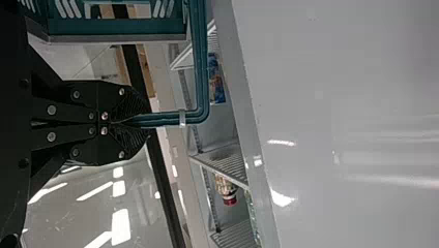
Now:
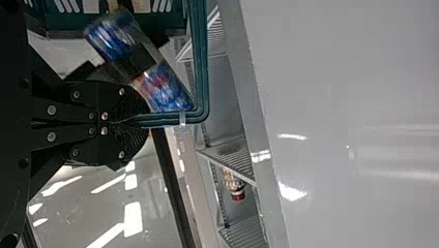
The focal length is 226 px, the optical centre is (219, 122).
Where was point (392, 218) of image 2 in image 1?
[375, 219]
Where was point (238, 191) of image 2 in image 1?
[230, 196]
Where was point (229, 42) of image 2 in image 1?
[223, 55]
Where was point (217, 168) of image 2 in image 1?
[210, 174]
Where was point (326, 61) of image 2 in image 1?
[313, 73]
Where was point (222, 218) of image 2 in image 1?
[213, 223]
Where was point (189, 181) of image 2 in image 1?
[182, 185]
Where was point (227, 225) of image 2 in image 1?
[218, 230]
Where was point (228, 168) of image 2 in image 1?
[220, 173]
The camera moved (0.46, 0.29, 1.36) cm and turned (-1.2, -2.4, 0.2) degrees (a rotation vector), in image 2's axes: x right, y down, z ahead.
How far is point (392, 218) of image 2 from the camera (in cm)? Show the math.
In image 1: (375, 219)
Lens distortion: small
With the camera's turn undone = (375, 219) rotated by (1.2, 2.4, -0.2) degrees = (388, 216)
Parallax in x = 388 - 392 = -4 px, too small to triangulate
Depth by eye ≈ 28.5 cm
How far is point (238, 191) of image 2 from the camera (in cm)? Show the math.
In image 1: (230, 196)
Lens distortion: small
With the camera's turn undone = (230, 196) rotated by (1.2, 2.4, -0.2) degrees = (240, 191)
Parallax in x = 240 - 238 = 2 px, too small to triangulate
Depth by eye ≈ 60.6 cm
